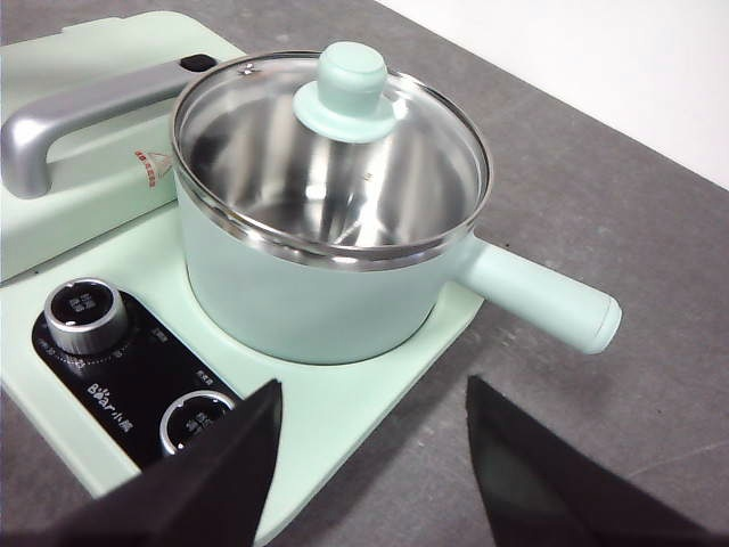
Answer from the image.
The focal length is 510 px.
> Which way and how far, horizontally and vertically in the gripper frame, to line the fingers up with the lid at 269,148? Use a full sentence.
The gripper should go 0.054 m to the left and 0.036 m up.
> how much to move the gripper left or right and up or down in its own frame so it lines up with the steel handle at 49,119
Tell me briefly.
Go 0.157 m to the left and 0.051 m up.
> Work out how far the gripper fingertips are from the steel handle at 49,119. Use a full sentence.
The steel handle at 49,119 is located 0.227 m from the end effector's fingertips.
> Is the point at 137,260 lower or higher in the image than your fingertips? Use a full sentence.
The point at 137,260 is higher in the image.
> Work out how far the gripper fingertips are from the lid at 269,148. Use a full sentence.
The lid at 269,148 is located 0.175 m from the end effector's fingertips.
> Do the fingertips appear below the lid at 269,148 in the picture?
Yes.
